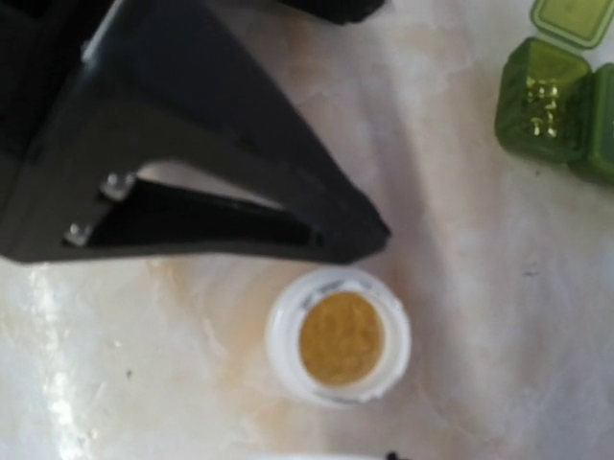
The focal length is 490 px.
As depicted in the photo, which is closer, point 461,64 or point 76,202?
point 76,202

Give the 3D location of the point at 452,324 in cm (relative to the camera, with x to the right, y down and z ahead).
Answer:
(4.9, 3.1, 15.6)

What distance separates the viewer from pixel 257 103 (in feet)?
0.225

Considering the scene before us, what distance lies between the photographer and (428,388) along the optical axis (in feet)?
0.498

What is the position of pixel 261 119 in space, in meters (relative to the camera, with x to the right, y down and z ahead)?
(-0.006, -0.016, 0.069)

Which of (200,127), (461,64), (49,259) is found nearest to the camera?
(200,127)

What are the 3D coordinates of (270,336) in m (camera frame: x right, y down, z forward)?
(-0.010, 0.033, 0.150)

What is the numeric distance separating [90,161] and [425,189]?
0.402 feet

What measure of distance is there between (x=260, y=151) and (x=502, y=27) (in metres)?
0.153

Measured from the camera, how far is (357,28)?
0.555 ft

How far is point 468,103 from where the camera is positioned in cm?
16.8

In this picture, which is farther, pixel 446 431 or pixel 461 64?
pixel 461 64

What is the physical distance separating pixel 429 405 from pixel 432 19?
0.454 feet

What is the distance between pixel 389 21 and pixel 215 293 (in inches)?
4.54

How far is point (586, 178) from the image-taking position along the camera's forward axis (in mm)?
168

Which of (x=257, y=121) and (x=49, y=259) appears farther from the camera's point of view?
(x=49, y=259)

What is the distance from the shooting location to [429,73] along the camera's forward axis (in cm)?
16.9

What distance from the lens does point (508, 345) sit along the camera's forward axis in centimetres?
15.6

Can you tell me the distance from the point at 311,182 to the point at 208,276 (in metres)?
0.082

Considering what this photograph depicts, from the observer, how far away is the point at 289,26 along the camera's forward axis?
6.57 inches

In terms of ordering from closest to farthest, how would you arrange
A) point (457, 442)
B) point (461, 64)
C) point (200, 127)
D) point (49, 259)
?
1. point (200, 127)
2. point (49, 259)
3. point (457, 442)
4. point (461, 64)

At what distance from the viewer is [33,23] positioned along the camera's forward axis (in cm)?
6.3

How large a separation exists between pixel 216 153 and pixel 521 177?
136mm
